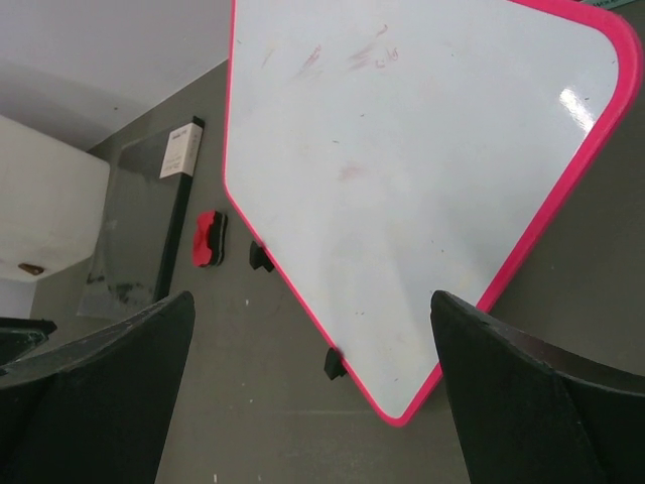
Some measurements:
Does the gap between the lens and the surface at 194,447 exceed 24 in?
No.
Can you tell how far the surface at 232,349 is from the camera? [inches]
17.5 in.
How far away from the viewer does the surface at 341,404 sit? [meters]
0.352 m.
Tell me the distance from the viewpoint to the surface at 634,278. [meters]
0.267 m.
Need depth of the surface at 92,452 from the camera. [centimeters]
8.1 cm.
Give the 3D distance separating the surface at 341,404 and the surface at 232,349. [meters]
0.153 m.
